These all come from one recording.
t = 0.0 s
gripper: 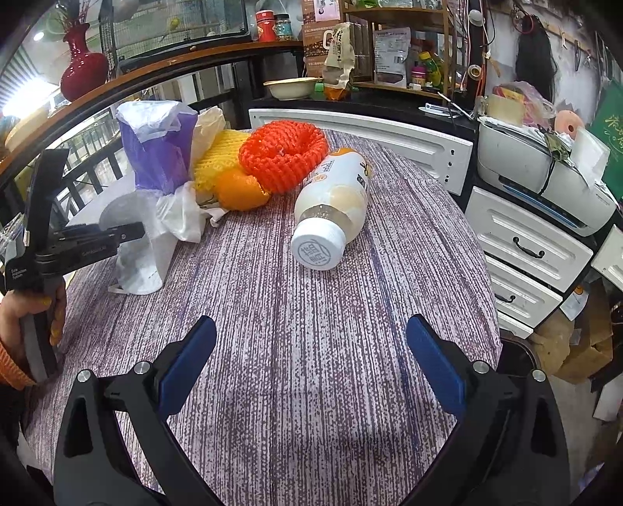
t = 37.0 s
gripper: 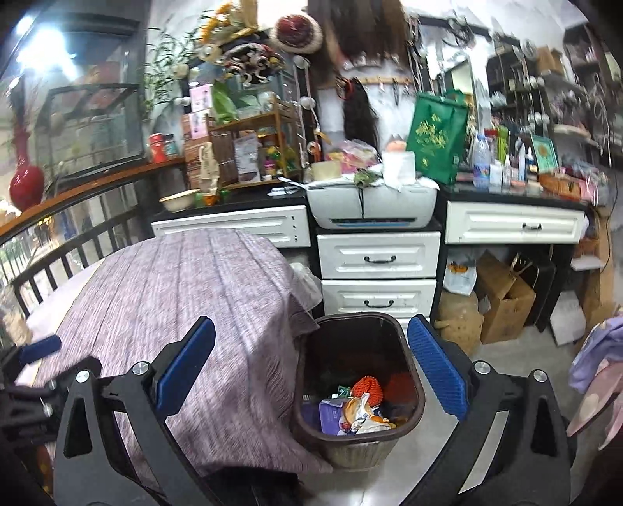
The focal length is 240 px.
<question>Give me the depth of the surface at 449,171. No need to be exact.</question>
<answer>695 millimeters.</answer>
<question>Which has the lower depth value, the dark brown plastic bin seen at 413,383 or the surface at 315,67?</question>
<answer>The dark brown plastic bin seen at 413,383.</answer>
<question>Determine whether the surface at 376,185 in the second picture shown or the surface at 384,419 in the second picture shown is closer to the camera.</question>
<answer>The surface at 384,419 in the second picture shown.</answer>
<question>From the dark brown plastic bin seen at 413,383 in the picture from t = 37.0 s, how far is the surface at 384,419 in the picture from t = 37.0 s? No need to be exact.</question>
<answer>187 millimeters.</answer>
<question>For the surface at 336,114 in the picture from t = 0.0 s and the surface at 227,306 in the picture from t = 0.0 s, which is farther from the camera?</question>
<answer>The surface at 336,114 in the picture from t = 0.0 s.</answer>
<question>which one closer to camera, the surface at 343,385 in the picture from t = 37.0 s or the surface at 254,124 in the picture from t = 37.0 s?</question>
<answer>The surface at 343,385 in the picture from t = 37.0 s.</answer>
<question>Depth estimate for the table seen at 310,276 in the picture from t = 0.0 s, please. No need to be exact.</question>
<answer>197 millimeters.</answer>
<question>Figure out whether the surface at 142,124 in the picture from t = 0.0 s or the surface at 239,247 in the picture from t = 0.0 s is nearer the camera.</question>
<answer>The surface at 142,124 in the picture from t = 0.0 s.</answer>
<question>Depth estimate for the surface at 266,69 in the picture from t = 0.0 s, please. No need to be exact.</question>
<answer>1069 millimeters.</answer>
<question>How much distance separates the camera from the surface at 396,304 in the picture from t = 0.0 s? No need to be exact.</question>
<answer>170 millimeters.</answer>
